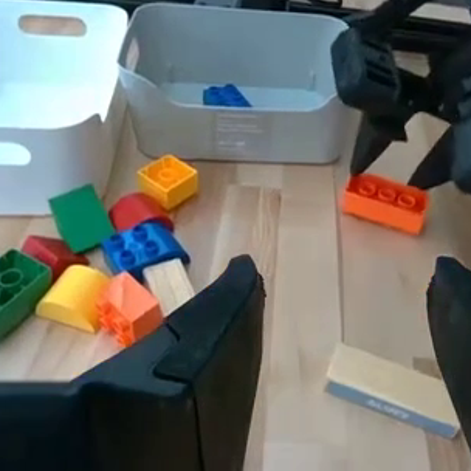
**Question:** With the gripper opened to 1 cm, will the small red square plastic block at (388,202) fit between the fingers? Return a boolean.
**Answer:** false

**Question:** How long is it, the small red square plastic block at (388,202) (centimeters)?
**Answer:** 6.3

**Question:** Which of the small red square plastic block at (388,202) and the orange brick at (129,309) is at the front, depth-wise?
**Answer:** orange brick

